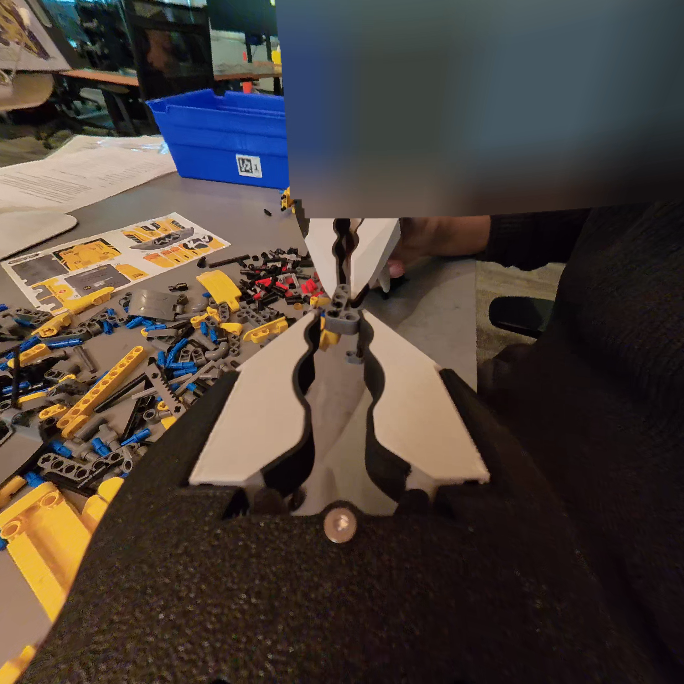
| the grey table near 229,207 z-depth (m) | 0.436 |
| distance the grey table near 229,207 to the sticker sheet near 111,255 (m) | 0.179 |
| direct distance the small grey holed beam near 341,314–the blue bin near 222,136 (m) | 0.481 |
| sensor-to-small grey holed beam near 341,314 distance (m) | 0.131 |
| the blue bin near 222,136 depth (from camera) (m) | 0.449 |
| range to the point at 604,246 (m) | 0.214 |
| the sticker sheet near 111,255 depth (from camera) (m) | 0.324 |
